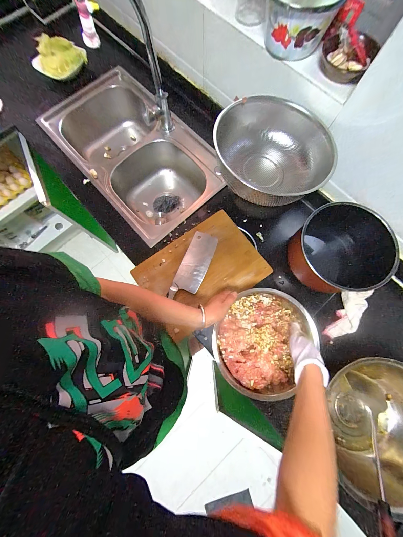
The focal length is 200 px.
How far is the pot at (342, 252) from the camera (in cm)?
57.4
